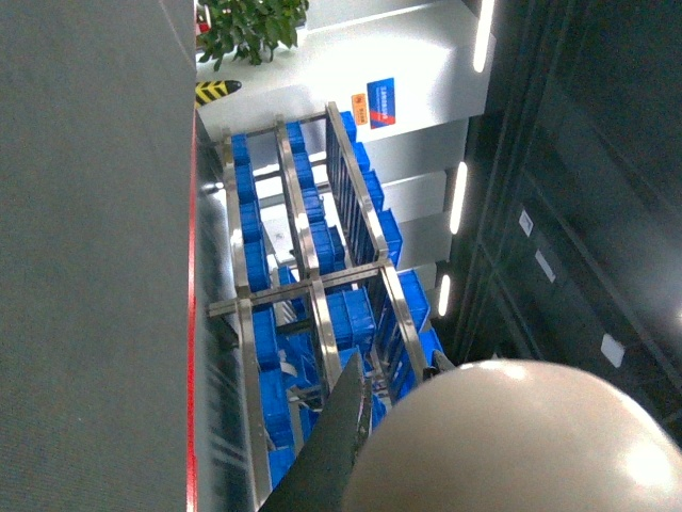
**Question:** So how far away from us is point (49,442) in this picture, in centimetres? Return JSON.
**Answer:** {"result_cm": 32.0}

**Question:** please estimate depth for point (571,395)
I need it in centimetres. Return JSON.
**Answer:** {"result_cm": 7.0}

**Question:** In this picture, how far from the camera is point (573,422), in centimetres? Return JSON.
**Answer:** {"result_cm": 6.6}

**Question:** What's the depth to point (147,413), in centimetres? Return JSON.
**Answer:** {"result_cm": 47.5}

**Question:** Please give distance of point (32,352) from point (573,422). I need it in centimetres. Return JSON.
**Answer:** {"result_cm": 38.3}

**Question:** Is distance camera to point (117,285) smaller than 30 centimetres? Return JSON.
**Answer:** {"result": false}

